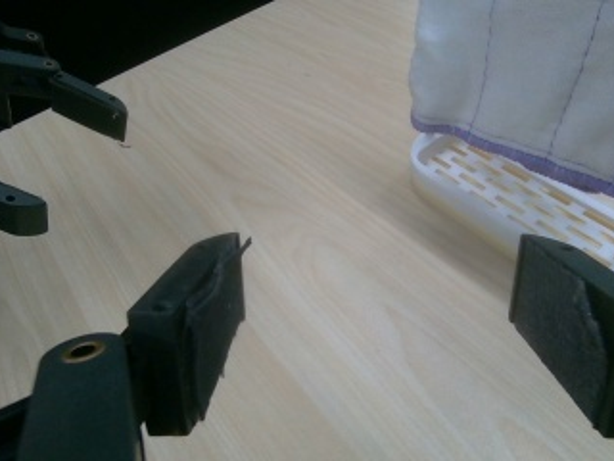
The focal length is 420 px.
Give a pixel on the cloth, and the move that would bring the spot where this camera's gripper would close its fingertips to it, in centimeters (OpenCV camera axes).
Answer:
[566,81], offset (9.6, -7.2, 6.2)

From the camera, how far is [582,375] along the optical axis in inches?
2.90

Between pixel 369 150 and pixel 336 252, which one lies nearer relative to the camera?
pixel 336 252

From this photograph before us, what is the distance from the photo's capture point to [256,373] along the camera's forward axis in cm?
24.4

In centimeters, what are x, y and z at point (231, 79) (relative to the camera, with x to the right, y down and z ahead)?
(-8.1, -16.4, 45.9)

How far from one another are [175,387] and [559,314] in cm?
7.4

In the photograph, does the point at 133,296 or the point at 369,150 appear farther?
the point at 369,150

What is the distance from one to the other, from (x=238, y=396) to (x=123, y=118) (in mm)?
168

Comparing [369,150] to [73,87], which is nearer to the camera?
[73,87]

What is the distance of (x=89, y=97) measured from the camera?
0.232 meters

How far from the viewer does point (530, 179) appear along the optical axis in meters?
0.280

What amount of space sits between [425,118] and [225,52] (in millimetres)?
345

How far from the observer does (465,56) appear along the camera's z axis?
0.200 meters

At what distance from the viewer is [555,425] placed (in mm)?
196

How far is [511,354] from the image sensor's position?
8.70 inches

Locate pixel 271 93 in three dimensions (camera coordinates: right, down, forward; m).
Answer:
(-0.035, -0.140, 0.430)

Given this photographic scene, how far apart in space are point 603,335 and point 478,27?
168 millimetres

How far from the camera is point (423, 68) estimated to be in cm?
21.6
